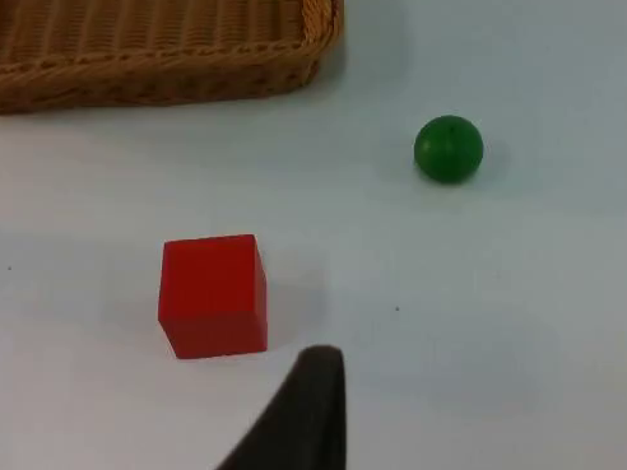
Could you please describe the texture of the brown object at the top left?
Woven, like wicker
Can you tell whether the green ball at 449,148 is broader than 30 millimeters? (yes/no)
Yes
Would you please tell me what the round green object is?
A ball
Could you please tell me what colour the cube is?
Red
